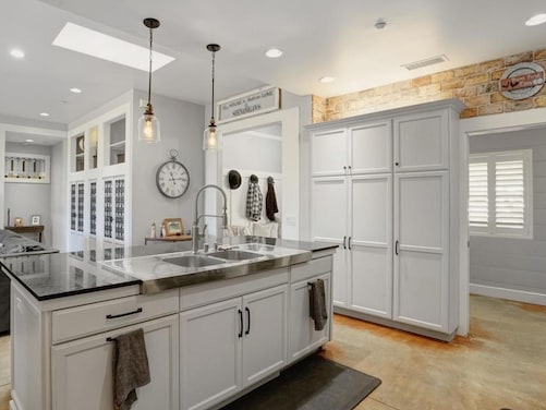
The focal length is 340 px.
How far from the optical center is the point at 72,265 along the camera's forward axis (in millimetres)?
1925

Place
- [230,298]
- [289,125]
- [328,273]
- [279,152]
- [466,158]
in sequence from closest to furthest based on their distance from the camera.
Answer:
[230,298] → [328,273] → [466,158] → [289,125] → [279,152]

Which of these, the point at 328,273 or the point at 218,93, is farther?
the point at 218,93

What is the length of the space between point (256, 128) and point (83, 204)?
3.81 meters

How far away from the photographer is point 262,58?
3.26 meters

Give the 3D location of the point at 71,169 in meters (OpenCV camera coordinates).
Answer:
(-4.27, -0.75, 6.87)

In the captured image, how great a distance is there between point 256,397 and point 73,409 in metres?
1.25

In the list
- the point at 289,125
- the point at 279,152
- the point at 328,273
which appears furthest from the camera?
the point at 279,152

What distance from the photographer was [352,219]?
3.92 m

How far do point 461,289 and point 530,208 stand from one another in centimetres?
210

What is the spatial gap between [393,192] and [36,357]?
328 cm

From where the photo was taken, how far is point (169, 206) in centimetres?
528

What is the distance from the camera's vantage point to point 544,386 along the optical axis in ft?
8.73

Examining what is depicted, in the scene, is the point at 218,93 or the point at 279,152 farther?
the point at 279,152

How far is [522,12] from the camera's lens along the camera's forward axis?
2.65m

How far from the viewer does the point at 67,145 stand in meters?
7.01

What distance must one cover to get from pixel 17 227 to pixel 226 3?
7.16 meters

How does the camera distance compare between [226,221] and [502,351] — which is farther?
[502,351]

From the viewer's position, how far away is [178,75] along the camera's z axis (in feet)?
14.0

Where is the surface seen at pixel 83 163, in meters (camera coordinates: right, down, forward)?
(-3.82, -0.84, 6.55)

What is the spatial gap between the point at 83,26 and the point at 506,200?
18.3 ft

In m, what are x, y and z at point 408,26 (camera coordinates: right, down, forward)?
(1.04, -1.39, 2.79)

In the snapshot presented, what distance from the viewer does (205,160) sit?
5.65 meters
